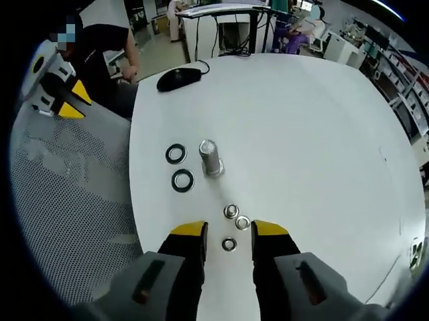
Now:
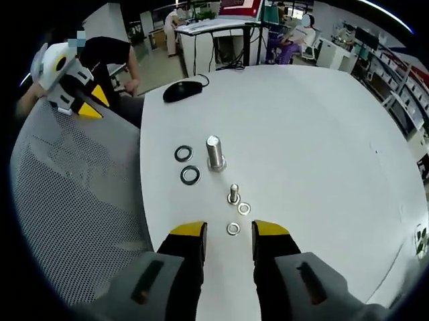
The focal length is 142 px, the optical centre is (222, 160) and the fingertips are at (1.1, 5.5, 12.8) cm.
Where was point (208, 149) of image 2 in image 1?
[201, 156]
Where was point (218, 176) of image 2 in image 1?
[215, 183]
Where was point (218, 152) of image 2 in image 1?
[214, 160]
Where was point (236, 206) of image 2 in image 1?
[234, 220]
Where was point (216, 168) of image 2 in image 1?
[213, 174]
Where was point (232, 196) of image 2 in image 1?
[230, 210]
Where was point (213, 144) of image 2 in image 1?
[207, 152]
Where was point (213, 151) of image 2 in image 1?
[208, 159]
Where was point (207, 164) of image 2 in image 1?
[202, 169]
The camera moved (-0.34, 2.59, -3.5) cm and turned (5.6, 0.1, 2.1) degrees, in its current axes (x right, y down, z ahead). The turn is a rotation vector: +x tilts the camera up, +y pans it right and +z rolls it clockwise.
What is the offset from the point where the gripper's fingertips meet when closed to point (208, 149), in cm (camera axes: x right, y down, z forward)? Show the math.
Match in image 1: (201, 156)
Lens distortion: small
Corrected for the turn = (201, 156) rotated by (-5.6, -0.1, -2.1) degrees = (201, 171)
Shift in y = 171 - 149 = 22 px
Pixels from centre = 171 - 160 = 11 px
Depth = (focal length * move down - pixels from centre * move ahead) / shift = (142 * 2.59 - 11 * (-3.5)) / 22 = (367.78 - (-38.5)) / 22 = 406.28 / 22 = 18.5 cm
Right of the camera = (x - centre x) * depth / focal length = (208 - 222) * 18.5 / 142 = -1.8 cm
Down from the camera = (y - centre y) * depth / focal length = (149 - 160) * 18.5 / 142 = -1.4 cm
From the fingertips = (right, down, depth) - fingertips = (-1.8, -1.4, 18.5) - (1.1, 5.5, 12.8) = (-2.9, -6.9, 5.7) cm
Between the fingers? no
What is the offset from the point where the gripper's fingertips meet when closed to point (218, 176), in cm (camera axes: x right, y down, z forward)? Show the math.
Match in image 1: (215, 183)
Lens distortion: small
Corrected for the turn = (215, 183) rotated by (-5.6, -0.1, -2.1) degrees = (216, 198)
Shift in y = 198 - 176 = 22 px
Pixels from centre = 198 - 160 = 38 px
Depth = (focal length * move down - pixels from centre * move ahead) / shift = (142 * 2.59 - 38 * (-3.5)) / 22 = (367.78 - (-133)) / 22 = 500.78 / 22 = 22.8 cm
Right of the camera = (x - centre x) * depth / focal length = (218 - 222) * 22.8 / 142 = -0.6 cm
Down from the camera = (y - centre y) * depth / focal length = (176 - 160) * 22.8 / 142 = 2.6 cm
From the fingertips = (right, down, depth) - fingertips = (-0.6, 2.6, 22.8) - (1.1, 5.5, 12.8) = (-1.7, -2.9, 10.0) cm
Between the fingers? no
